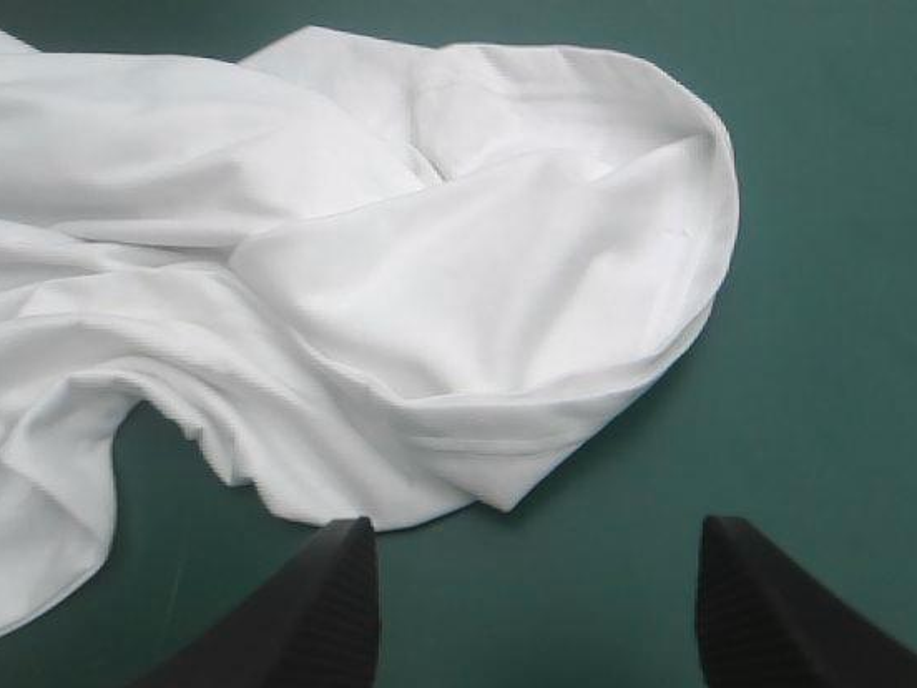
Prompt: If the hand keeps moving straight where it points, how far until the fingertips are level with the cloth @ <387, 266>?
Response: Still 0.203 m.

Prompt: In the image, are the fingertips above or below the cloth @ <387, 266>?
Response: In the image, the fingertips are below the cloth @ <387, 266>.

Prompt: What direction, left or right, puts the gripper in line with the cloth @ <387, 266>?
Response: Easy: left.

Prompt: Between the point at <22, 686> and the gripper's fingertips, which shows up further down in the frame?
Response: The point at <22, 686> is further down in the frame.

